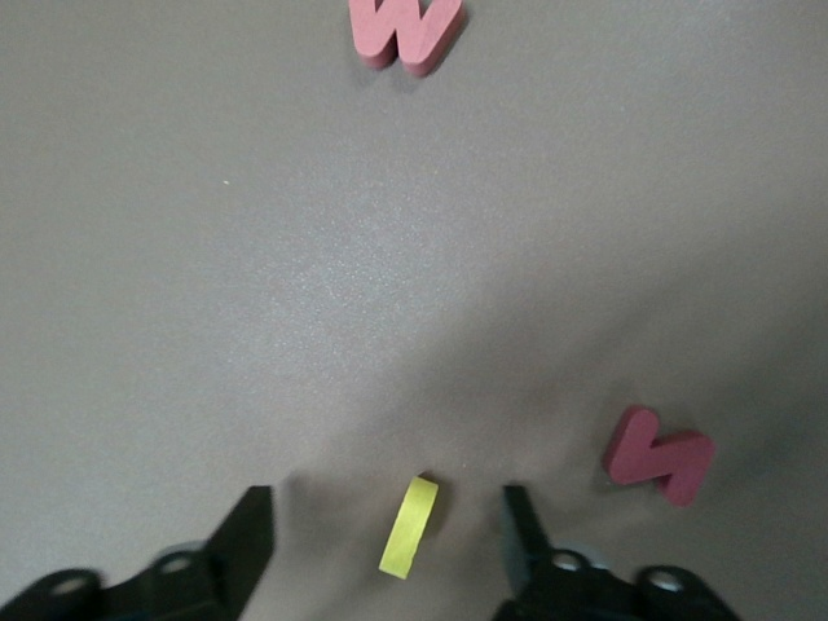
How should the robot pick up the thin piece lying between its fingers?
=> Grip gently by its long sides.
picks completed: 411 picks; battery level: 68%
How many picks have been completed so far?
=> So far, 411 picks have been completed.
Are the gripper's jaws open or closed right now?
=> The gripper's jaws are open, with a gap between them.
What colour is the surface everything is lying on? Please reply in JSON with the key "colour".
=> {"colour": "grey"}
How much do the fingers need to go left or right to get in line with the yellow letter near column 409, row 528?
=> right: 8 mm
